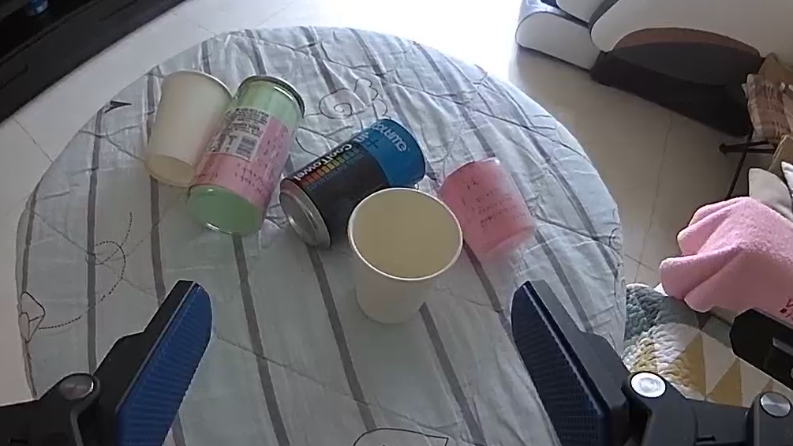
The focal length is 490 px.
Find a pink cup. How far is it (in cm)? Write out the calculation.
Location: (488, 208)
Edges: (463, 165), (511, 250)
Span in pixels = √((511 − 463)² + (250 − 165)²) = 98 px
Real span ≈ 7.9 cm
Depth = focal length × real span / span in pixels = 490 × 7.9 / 98 = 39.5 cm
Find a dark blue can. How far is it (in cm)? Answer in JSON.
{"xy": [353, 176], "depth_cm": 37.4}
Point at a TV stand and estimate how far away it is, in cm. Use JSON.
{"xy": [54, 18], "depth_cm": 141.4}
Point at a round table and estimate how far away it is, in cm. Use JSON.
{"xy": [290, 397], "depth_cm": 30.9}
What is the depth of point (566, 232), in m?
0.418
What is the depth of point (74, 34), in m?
1.495
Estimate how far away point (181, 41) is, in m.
1.723
